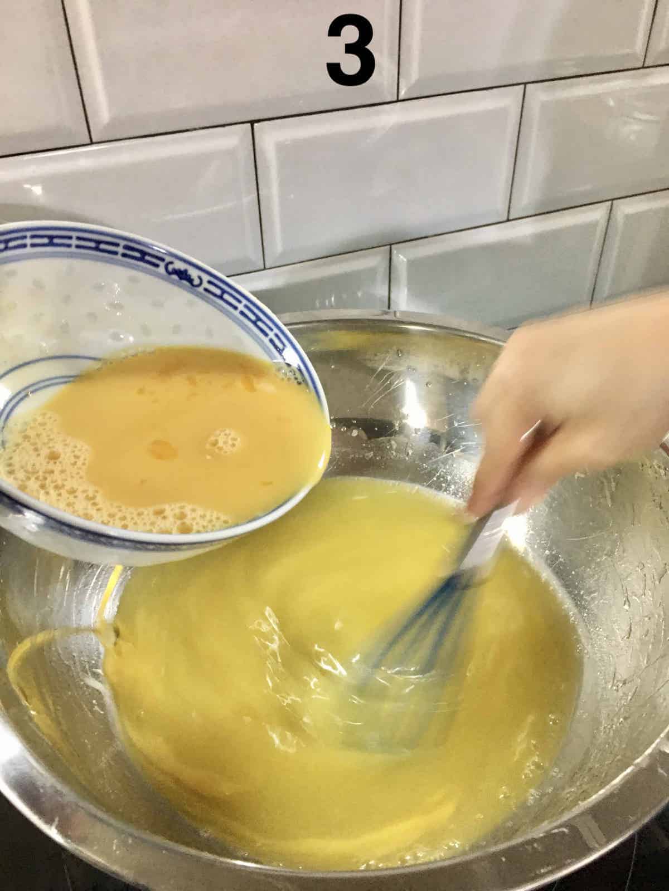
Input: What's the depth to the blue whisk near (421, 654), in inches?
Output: 31.2 in.
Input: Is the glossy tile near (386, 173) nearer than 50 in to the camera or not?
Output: Yep.
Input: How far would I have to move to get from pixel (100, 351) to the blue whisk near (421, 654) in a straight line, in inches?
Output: 11.4 in.
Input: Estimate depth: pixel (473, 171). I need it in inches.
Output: 33.6 in.
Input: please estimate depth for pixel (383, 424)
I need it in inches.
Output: 35.4 in.
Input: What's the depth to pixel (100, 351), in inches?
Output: 29.6 in.
